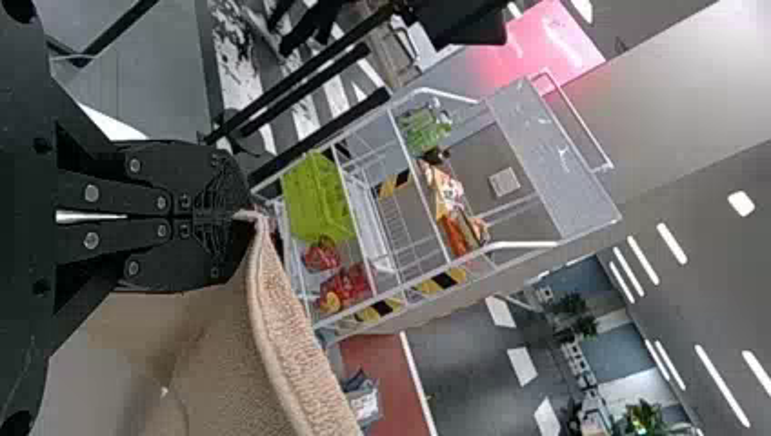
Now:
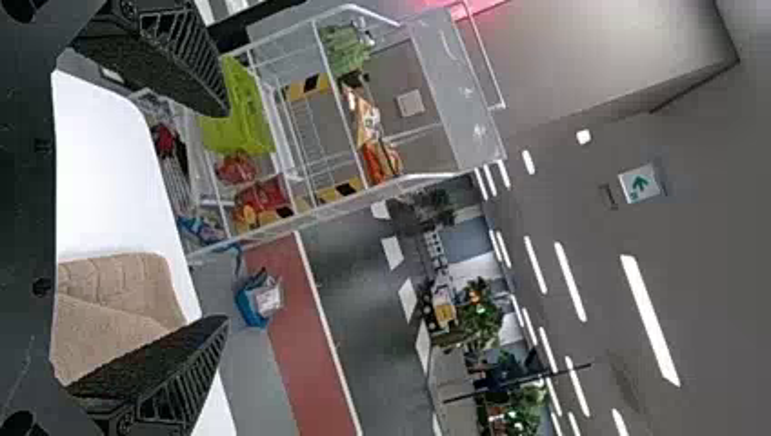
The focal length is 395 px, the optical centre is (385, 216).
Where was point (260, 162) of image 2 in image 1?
[347, 250]
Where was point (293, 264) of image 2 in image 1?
[397, 370]
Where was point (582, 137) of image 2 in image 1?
[740, 204]
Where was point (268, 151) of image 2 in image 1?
[352, 237]
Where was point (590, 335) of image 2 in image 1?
out of view
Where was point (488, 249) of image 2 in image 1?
[648, 365]
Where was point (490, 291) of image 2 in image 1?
[661, 421]
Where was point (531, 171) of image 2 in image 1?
[683, 260]
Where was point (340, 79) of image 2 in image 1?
[419, 157]
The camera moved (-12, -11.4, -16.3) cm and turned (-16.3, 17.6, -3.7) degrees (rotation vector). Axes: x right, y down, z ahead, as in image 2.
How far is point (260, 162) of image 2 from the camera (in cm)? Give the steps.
In image 1: (347, 250)
Lens distortion: small
Corrected for the turn = (347, 250) rotated by (16.3, -17.6, 3.7) degrees = (215, 127)
Parallax in x = 215 − 260 = -45 px
Pixels from centre = 215 − 385 = -170 px
Depth = (focal length × move right − pixels from centre × move ahead) / parallax = (395 × (-12) − (-170) × (-16.3)) / (-45) = (-4740 − 2771) / (-45) = -7511 / (-45) = 166.9 cm
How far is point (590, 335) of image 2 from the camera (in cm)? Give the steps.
In image 1: out of view, so can't triangulate
Depth ≈ 596.4 cm
